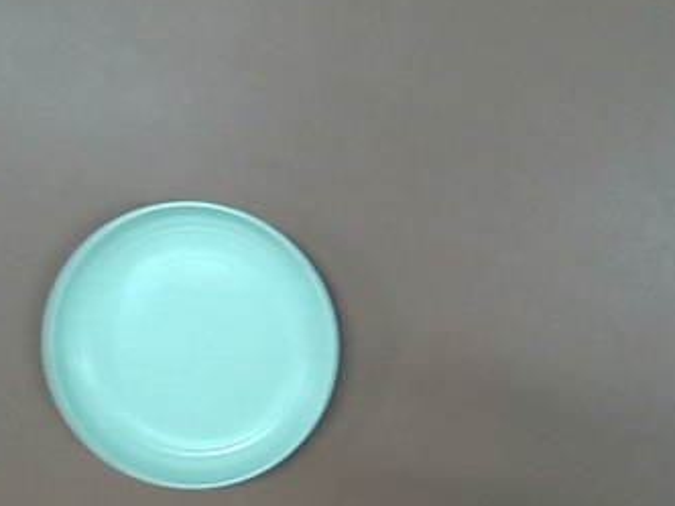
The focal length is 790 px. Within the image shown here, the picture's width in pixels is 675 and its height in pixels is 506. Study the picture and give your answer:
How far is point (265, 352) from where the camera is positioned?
55.1 centimetres

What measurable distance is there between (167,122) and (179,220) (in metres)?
0.067

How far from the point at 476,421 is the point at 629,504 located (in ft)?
0.439

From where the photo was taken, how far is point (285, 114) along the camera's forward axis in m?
0.549

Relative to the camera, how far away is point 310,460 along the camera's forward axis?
561 millimetres

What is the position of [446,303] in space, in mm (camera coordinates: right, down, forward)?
(76, 37, 561)

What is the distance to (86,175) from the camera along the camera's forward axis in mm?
544

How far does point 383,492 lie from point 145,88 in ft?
1.086

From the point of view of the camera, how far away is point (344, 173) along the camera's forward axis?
55.3cm

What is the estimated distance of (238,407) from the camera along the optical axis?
55.1 cm

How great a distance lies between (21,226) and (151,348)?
123 millimetres

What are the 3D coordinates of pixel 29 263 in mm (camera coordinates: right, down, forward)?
(-216, 7, 544)

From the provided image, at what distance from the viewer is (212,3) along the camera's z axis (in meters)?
0.542

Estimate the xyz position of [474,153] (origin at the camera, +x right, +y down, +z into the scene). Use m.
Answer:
(0.094, -0.067, 0.557)

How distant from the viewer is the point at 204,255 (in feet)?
1.795

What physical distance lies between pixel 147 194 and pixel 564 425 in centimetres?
34.1

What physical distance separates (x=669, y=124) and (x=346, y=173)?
0.225 meters

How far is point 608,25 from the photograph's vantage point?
55.7cm
